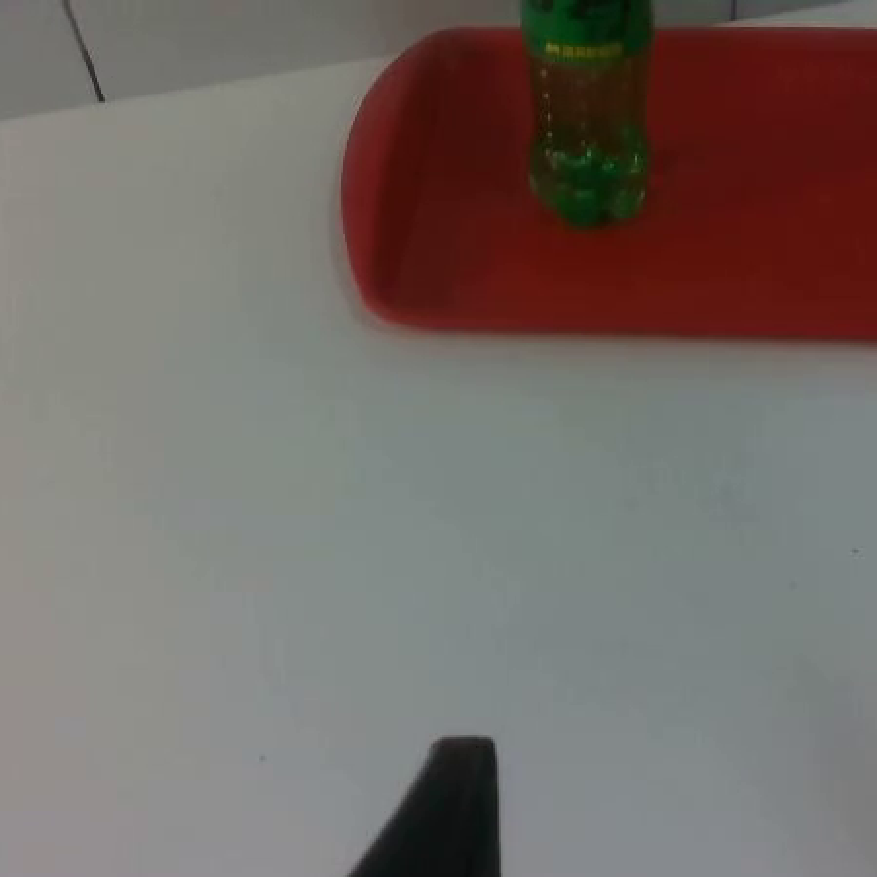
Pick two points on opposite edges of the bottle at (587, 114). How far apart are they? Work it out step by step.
Real size ≈ 5.5 cm
Opposite edges: (534, 114), (646, 114)
Apparent size = 646 - 534 = 112 px
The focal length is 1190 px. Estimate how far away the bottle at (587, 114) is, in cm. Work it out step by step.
Distance from the camera = focal length * real size / apparent size = 1190 * 5.5 / 112 = 58.4 cm
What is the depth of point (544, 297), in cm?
58.7
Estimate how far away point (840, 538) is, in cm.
49.3
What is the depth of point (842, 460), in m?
0.519
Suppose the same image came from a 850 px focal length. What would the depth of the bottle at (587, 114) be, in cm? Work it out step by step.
Distance from the camera = focal length * real size / apparent size = 850 * 5.5 / 112 = 41.7 cm
